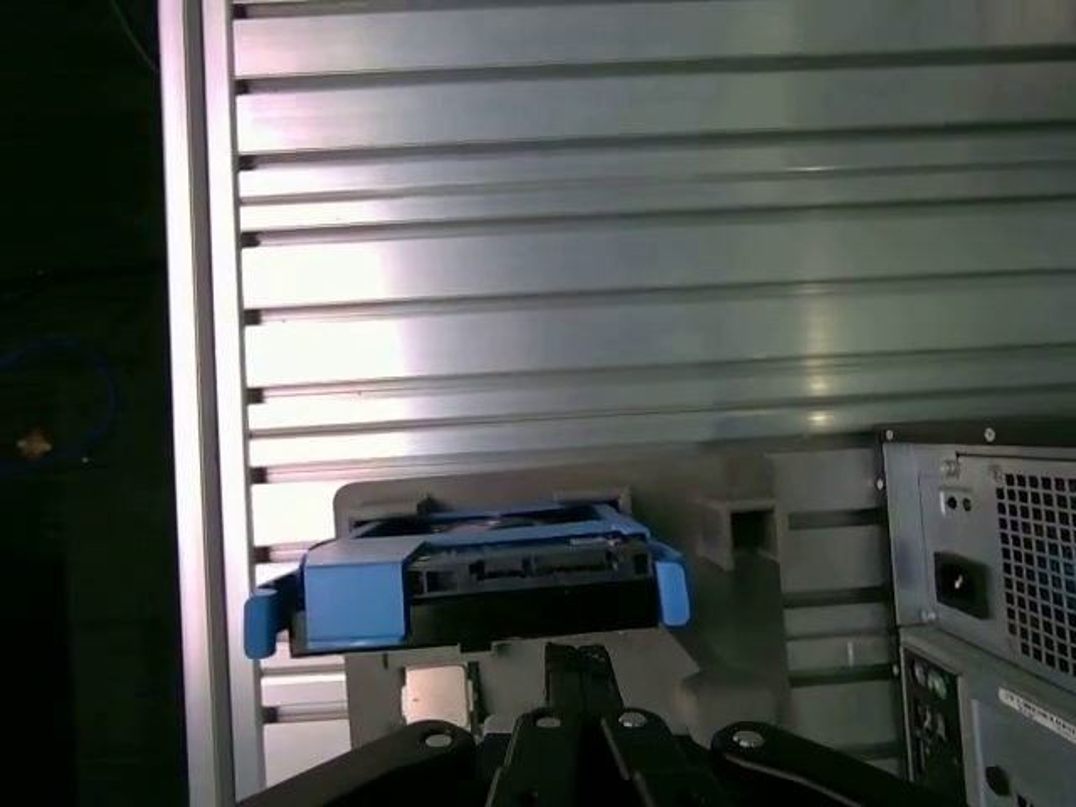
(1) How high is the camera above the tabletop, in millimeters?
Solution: 335 mm
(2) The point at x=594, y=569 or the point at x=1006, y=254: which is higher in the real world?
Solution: the point at x=594, y=569
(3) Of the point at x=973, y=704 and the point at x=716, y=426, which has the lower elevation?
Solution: the point at x=716, y=426
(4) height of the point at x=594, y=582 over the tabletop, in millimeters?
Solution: 155 mm
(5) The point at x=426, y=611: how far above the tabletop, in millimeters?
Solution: 155 mm
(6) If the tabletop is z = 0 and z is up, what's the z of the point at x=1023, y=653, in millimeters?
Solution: 76 mm
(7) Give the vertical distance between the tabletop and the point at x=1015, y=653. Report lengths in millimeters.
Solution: 71 mm
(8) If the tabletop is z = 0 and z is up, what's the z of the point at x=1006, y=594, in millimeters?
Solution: 68 mm
